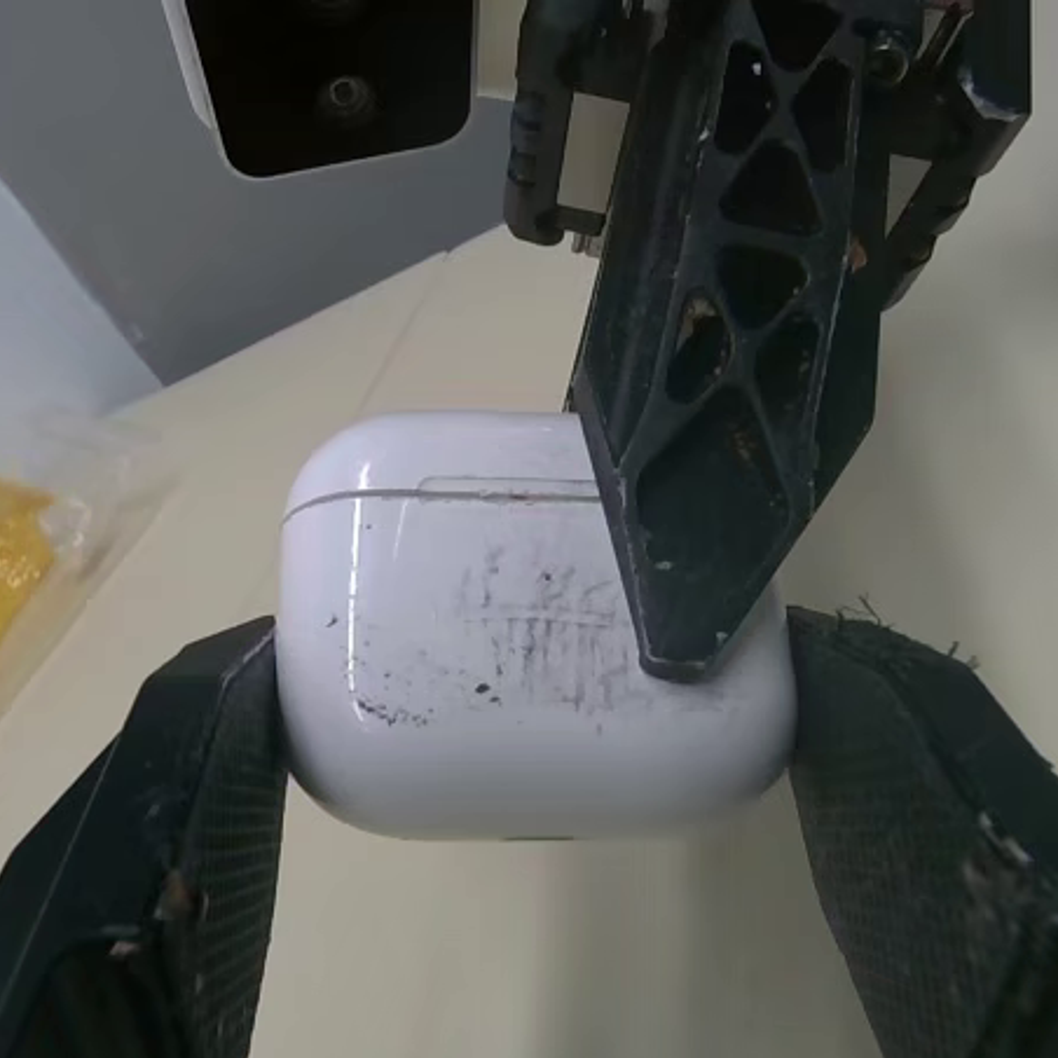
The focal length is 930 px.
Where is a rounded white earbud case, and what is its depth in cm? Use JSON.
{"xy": [469, 696], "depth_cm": 8.3}
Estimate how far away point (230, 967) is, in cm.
6.9
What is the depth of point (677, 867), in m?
0.19
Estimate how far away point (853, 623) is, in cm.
8.8
